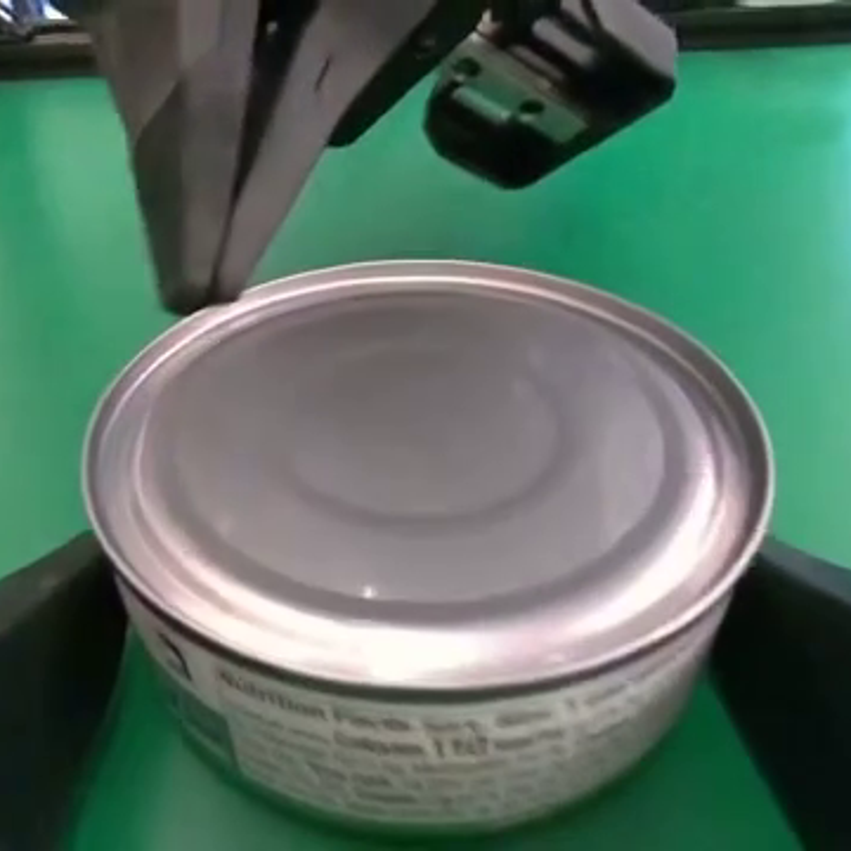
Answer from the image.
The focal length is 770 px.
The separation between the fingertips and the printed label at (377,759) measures 3.0 cm.
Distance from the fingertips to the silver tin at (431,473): 1.6 cm.
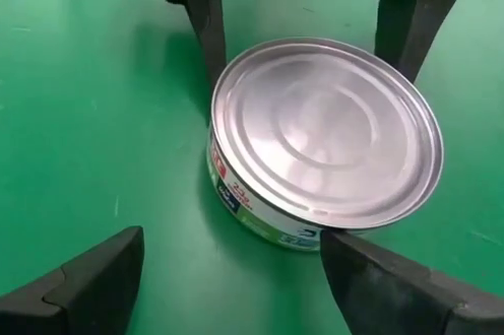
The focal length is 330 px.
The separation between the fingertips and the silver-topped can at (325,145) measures 4.5 cm.
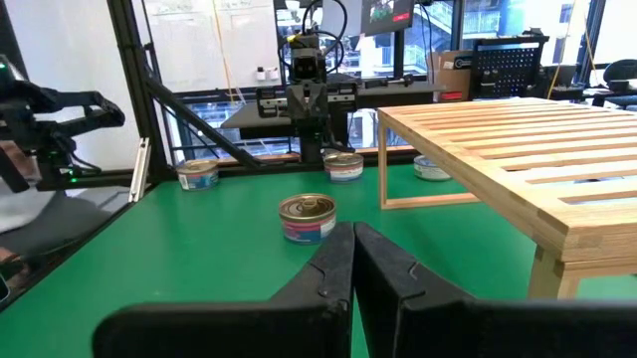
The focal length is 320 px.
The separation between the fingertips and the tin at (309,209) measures 37.9 cm.
